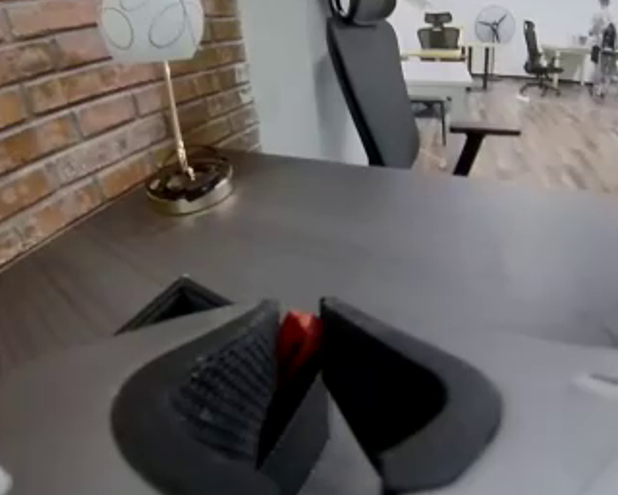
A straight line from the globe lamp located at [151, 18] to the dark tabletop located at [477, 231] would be 44.5 cm long.
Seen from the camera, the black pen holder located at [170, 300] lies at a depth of 15.0 cm.
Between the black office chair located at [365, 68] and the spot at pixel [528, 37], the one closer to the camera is the black office chair located at [365, 68].
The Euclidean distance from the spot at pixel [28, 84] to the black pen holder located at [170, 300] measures 41.6 cm.
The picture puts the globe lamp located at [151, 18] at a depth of 21.1 cm.
